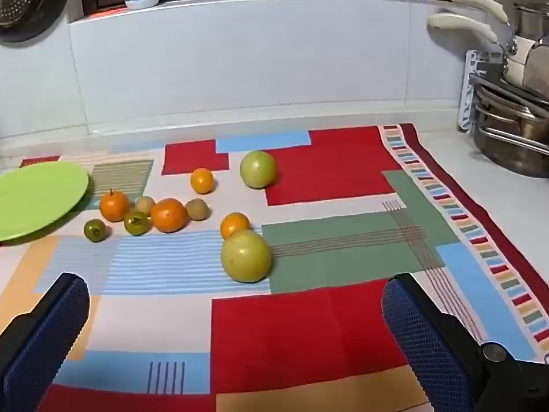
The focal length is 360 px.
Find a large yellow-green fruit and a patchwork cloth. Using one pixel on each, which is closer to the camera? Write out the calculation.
Large yellow-green fruit: at (245, 252), depth ≈ 32.0 cm
Patchwork cloth: at (277, 396), depth ≈ 22.4 cm
Depths: 22.4 < 32.0
Closer to the camera: patchwork cloth
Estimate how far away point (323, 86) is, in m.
0.595
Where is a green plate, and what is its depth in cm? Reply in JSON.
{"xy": [20, 203], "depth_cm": 48.0}
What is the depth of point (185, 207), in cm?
42.6
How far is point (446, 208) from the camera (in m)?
0.405
